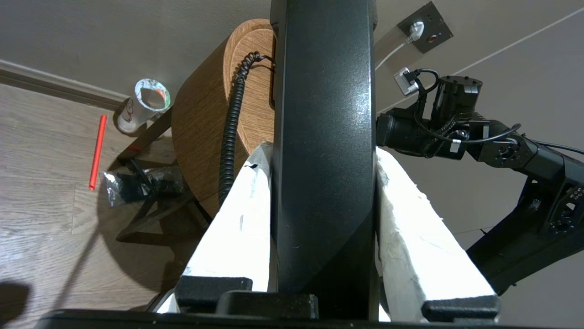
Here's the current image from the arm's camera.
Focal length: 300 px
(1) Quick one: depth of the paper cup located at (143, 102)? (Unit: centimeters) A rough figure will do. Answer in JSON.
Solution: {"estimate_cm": 79}
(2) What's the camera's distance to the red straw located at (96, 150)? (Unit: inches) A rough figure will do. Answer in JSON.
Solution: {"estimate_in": 32}
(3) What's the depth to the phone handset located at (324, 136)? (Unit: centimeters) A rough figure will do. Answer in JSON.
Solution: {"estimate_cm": 9}
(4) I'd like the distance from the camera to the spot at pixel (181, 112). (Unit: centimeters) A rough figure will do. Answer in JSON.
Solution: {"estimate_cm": 48}
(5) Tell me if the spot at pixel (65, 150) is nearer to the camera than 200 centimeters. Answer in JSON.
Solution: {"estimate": true}
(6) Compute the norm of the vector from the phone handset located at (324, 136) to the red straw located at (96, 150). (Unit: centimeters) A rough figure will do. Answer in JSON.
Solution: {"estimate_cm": 91}
